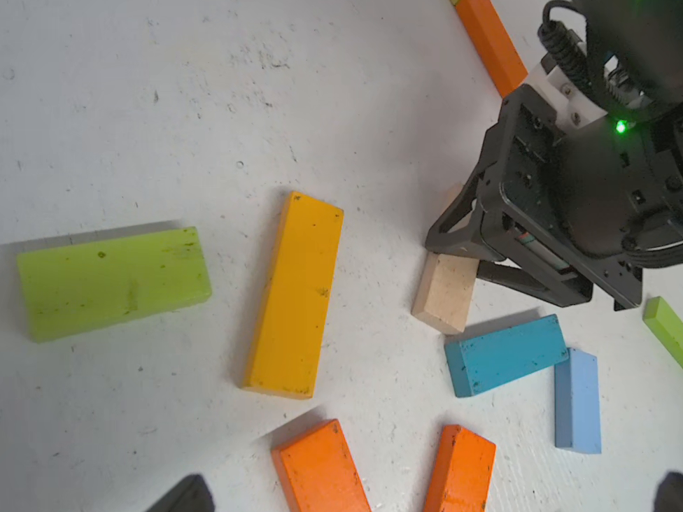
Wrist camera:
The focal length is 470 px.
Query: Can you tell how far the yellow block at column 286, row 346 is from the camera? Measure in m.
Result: 0.211 m
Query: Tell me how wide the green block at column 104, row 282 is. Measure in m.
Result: 0.031 m
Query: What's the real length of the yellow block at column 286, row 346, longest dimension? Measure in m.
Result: 0.089 m
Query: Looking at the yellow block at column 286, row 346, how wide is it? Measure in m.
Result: 0.030 m
